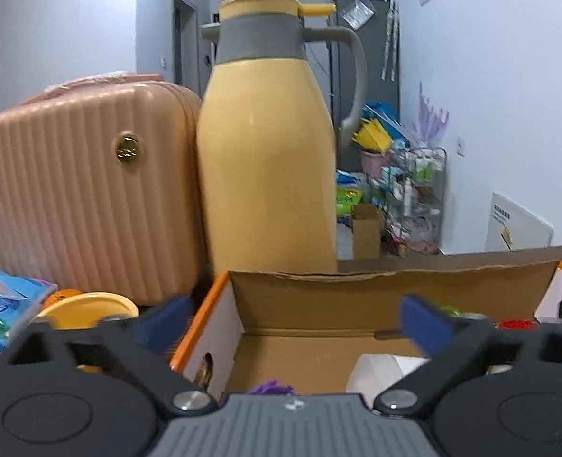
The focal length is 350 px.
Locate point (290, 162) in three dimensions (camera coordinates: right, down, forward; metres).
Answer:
(0.008, -0.057, 0.305)

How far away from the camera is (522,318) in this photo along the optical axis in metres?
0.289

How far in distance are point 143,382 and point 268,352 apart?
0.806 ft

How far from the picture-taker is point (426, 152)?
1768 mm

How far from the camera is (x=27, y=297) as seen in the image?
28.1cm

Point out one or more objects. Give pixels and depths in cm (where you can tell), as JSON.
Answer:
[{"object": "yellow mug", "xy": [85, 309], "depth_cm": 25.1}, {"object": "open cardboard box", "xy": [393, 297]}, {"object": "yellow thermos jug", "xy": [267, 159], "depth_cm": 30.0}, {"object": "peach case", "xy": [85, 197], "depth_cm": 30.8}]

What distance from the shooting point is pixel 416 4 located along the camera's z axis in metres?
1.894

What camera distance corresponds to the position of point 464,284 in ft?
0.932

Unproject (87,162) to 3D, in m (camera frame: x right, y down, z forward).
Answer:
(-0.184, -0.060, 0.296)

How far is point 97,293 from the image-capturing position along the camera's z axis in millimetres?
255

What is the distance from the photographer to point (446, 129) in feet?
5.687

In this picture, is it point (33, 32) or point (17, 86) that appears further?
point (17, 86)

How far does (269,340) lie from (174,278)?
0.363 ft

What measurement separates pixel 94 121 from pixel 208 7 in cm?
456.8

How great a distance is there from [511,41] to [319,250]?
4.047 feet

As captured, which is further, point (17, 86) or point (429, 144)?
point (17, 86)

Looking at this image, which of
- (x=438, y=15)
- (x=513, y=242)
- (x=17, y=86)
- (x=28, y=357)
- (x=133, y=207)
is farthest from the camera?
(x=17, y=86)

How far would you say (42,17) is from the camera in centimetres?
203.8
